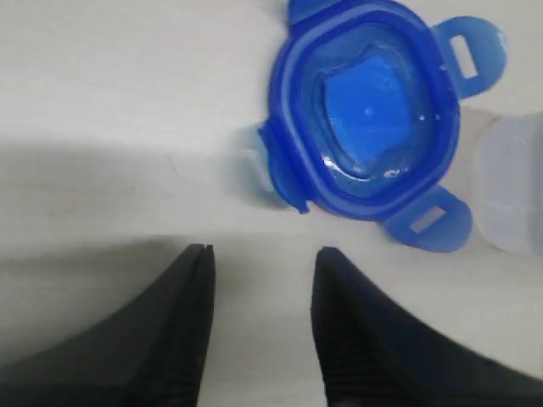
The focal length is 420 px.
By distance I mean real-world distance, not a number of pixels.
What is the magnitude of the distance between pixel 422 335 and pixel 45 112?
116 mm

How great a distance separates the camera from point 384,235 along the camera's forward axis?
0.575 ft

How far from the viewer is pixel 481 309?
19.5cm

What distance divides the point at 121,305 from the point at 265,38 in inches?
4.09

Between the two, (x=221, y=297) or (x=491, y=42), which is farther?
(x=491, y=42)

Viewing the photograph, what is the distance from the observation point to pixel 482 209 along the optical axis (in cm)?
19.6

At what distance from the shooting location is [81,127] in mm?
128

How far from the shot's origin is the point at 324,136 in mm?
160

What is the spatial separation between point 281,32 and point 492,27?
0.297ft

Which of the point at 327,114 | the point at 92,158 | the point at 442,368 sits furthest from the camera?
the point at 327,114

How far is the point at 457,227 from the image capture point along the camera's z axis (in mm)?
186

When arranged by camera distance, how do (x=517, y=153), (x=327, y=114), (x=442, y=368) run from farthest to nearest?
(x=517, y=153) → (x=327, y=114) → (x=442, y=368)

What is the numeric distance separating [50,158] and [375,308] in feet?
0.331

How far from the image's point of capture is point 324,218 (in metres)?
0.164

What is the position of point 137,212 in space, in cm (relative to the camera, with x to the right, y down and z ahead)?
(-4.2, 0.9, 13.5)

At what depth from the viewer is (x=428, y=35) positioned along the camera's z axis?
0.175m

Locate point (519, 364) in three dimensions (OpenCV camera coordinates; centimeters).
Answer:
(12.3, 8.8, 20.7)

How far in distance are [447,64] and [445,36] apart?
12 millimetres

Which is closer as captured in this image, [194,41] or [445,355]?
[445,355]

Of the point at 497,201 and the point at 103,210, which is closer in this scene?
the point at 103,210

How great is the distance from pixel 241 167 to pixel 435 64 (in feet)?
0.314

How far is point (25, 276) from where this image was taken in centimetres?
12.3

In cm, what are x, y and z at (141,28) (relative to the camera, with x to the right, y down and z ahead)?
(-4.1, -5.0, 13.5)
